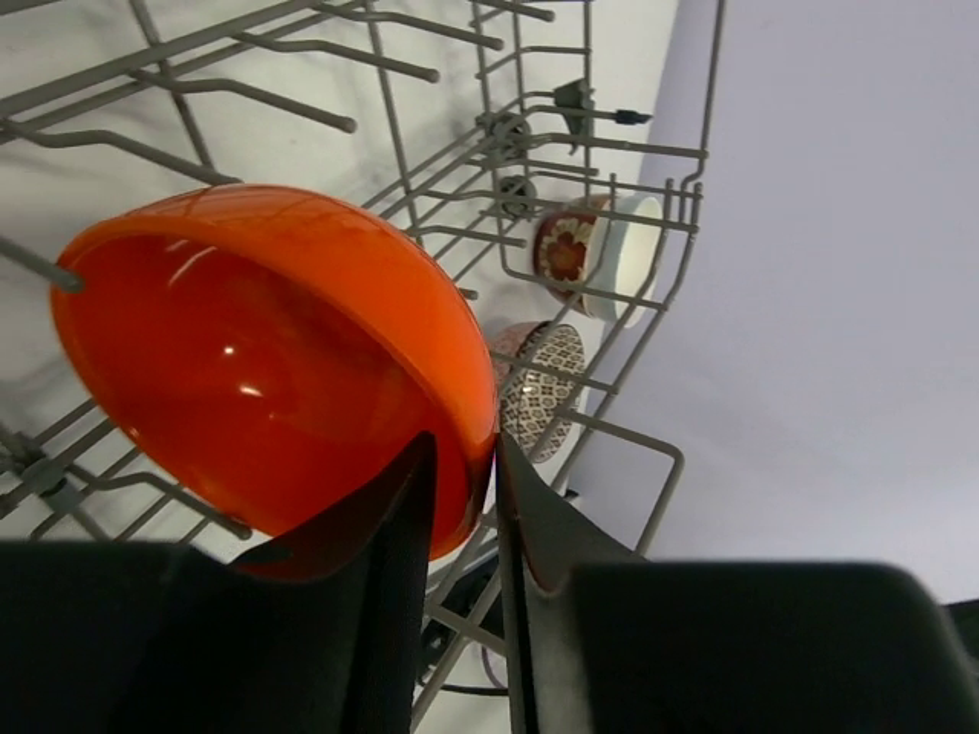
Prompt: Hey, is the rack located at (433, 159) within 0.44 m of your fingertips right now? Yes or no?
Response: yes

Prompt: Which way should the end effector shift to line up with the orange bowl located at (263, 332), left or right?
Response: left

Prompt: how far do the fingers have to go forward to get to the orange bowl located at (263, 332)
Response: approximately 4.2 cm

